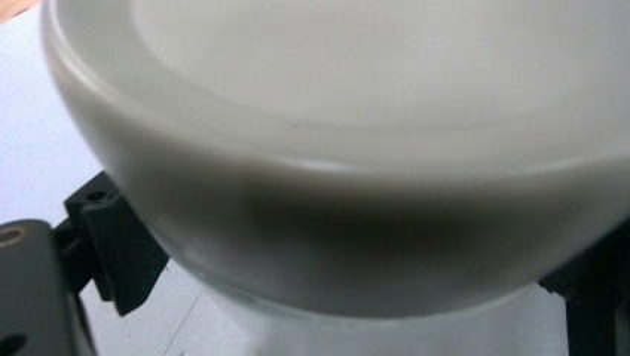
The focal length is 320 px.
I need the actual distance from the point at (39, 30) to the point at (31, 100), not the on-screen one. I need it in cm. Roughly is fine. Format: JSON
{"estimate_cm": 10}
Is the point at (52, 195) in excess of 10cm from the lens? Format: JSON
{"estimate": true}
Checking: how far is the point at (551, 312) from my camera right now in cm? Roughly is fine. Format: JSON
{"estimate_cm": 19}
